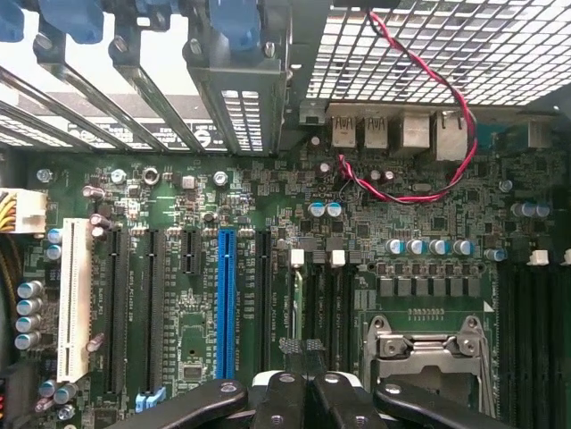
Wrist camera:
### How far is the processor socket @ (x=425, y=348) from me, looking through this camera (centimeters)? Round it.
20 centimeters

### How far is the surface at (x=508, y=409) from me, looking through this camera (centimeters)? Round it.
20 centimeters

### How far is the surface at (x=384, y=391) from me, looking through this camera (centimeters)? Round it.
9 centimeters

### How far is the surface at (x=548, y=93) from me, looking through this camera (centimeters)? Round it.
16 centimeters

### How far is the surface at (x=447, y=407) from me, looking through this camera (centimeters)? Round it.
8 centimeters

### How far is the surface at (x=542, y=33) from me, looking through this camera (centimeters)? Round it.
11 centimeters

